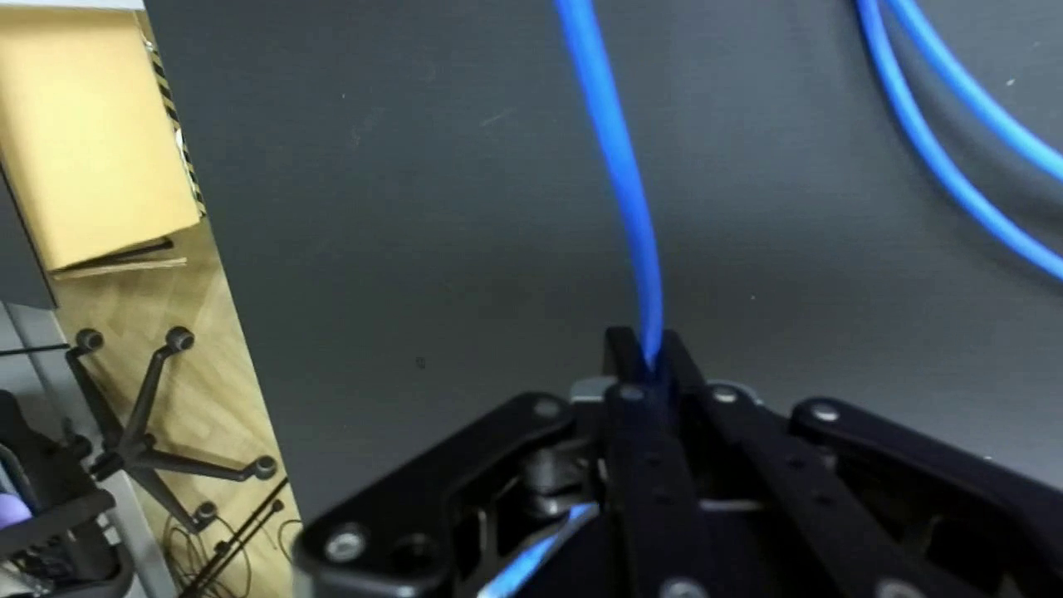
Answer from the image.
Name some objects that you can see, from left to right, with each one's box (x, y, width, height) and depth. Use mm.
black office chair: [0, 390, 134, 208]; 1283 mm
black office chair: [66, 326, 211, 207]; 1603 mm

